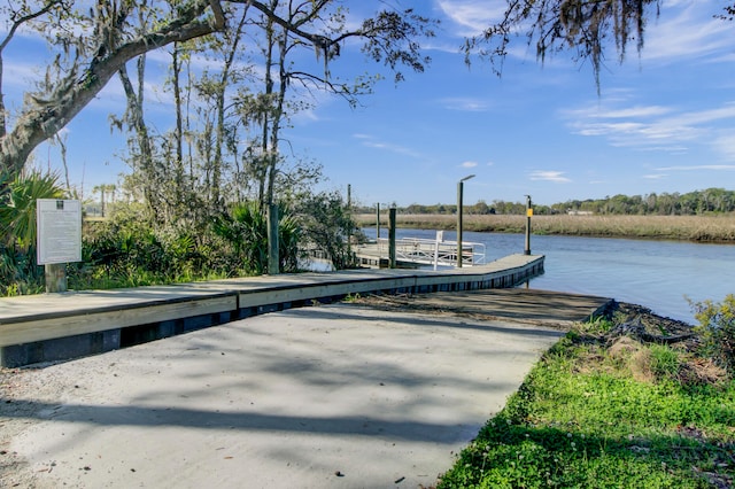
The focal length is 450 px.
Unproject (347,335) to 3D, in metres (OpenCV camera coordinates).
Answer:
(-0.19, 0.88, 4.40)

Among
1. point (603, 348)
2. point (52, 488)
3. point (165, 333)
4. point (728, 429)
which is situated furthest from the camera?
point (165, 333)

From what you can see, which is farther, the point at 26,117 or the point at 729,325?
the point at 26,117

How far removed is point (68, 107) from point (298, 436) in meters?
6.84

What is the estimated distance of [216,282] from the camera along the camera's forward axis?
21.3 feet

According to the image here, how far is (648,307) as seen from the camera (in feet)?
36.3

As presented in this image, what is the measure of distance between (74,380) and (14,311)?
1361mm

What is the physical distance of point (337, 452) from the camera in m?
2.18

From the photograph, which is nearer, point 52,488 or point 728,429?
point 52,488

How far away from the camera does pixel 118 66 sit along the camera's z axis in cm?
713

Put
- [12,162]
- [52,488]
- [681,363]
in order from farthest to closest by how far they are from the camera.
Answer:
[12,162], [681,363], [52,488]

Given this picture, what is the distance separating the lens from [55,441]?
225cm

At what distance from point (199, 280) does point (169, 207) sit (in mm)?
2176

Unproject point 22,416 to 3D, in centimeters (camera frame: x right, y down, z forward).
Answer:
(-195, 97, 257)

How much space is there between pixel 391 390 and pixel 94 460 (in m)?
1.68

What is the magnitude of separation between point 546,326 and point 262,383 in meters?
3.44

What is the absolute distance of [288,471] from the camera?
79.6 inches

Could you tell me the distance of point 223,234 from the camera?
26.3 feet

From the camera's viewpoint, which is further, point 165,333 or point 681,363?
point 165,333

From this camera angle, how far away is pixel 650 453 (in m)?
2.16

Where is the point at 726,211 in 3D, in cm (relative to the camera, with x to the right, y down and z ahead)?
(4239, -387, 5369)

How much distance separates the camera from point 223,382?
308 centimetres

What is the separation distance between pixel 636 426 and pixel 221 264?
6.76 meters
